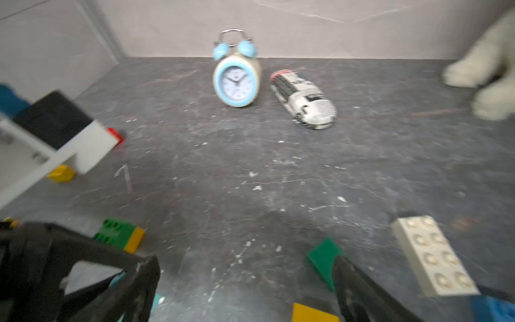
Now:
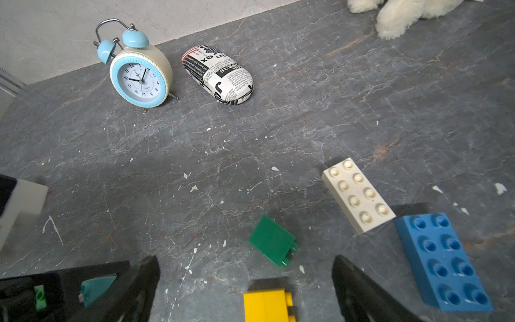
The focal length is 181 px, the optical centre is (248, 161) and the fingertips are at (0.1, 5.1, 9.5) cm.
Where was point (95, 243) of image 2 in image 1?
[158, 202]
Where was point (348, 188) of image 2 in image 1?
[425, 245]
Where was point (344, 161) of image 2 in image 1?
[422, 217]
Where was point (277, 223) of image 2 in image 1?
[339, 252]
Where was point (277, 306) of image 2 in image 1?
out of view
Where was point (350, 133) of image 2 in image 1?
[429, 193]
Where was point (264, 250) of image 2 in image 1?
[324, 273]
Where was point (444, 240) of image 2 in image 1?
out of view
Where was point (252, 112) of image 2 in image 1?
[326, 141]
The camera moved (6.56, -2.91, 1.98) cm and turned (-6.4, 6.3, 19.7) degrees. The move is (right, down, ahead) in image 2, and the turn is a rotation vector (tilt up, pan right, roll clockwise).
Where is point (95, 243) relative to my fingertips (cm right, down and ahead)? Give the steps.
In image 1: (158, 202)
Lens distortion: small
With the camera's turn undone = (158, 202) rotated by (6.4, -6.3, -19.7) degrees = (152, 215)
Disparity in x = 152 − 95 = 57 px
Pixels from centre = 152 − 248 = -96 px
Depth = (focal length × move right − pixels from centre × move ahead) ÷ disparity = (181 × 6.56 − (-96) × 1.98) ÷ 57 = (1187.36 − (-190.08)) ÷ 57 = 1377.44 ÷ 57 = 24.2 cm
Right of the camera ≈ -20.4 cm
Down from the camera ≈ 10.3 cm
From the fingertips = (right, down, depth) − fingertips = (-20.4, 10.3, 24.2) − (0.1, 5.1, 9.5) = (-20.5, 5.2, 14.7) cm
Between the fingers? no
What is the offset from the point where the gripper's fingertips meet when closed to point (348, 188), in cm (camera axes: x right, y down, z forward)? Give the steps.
In image 1: (425, 245)
Lens distortion: small
With the camera's turn undone = (425, 245) rotated by (6.4, -6.3, -19.7) degrees = (398, 163)
Disparity in x = 398 − 348 = 50 px
Pixels from centre = 398 − 248 = 150 px
Depth = (focal length × move right − pixels from centre × move ahead) ÷ disparity = (181 × 6.56 − 150 × 1.98) ÷ 50 = (1187.36 − 297) ÷ 50 = 890.36 ÷ 50 = 17.8 cm
Right of the camera ≈ 9.9 cm
Down from the camera ≈ 2.5 cm
From the fingertips = (right, down, depth) − fingertips = (9.9, 2.5, 17.8) − (0.1, 5.1, 9.5) = (9.8, -2.6, 8.3) cm
Between the fingers? no
